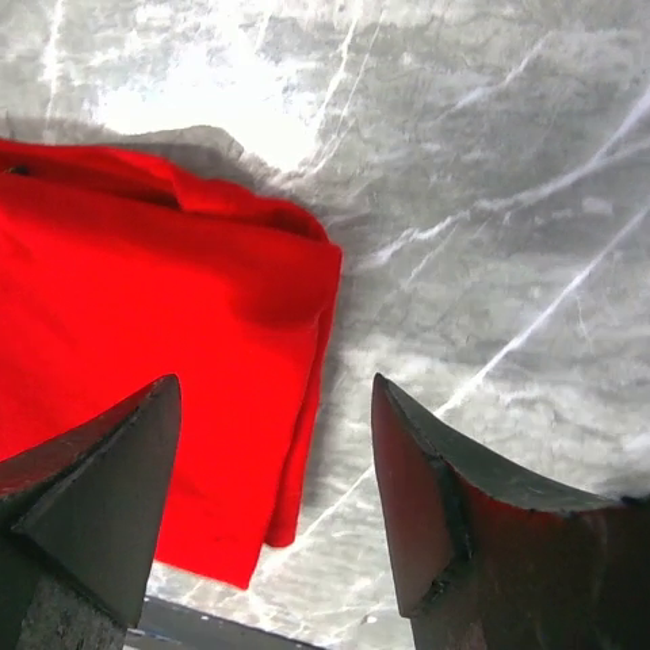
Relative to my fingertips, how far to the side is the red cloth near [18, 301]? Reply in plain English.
10.2 cm left, more or less.
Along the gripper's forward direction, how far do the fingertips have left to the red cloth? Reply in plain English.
That'd be 5.7 cm.
